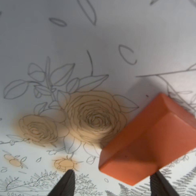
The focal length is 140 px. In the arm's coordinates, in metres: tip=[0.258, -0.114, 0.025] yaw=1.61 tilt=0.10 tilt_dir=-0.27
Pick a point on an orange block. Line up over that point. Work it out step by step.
Orange block: pixel (151, 141)
Where the gripper would land: (110, 174)
Offset right in the image: about 0.021 m
Offset up in the image: about 0.039 m
Image right, in the arm's axes = (cos(yaw), sin(yaw)) = (cos(1.61), sin(1.61)) = (-0.039, 0.999)
Image up, in the arm's axes = (-sin(yaw), cos(yaw)) = (-0.999, -0.039)
Move = offset right * image right + offset up * image up = 0.021 * (-0.039, 0.999) + 0.039 * (-0.999, -0.039) = (-0.040, 0.019) m
New position = tip + move = (0.258, -0.114) + (-0.040, 0.019) = (0.218, -0.095) m
Distance to move = sqrt((-0.040)^2 + 0.019^2) = 0.044 m
Lined up before the move (within 0.02 m)? 0.044 >= 0.02, so no
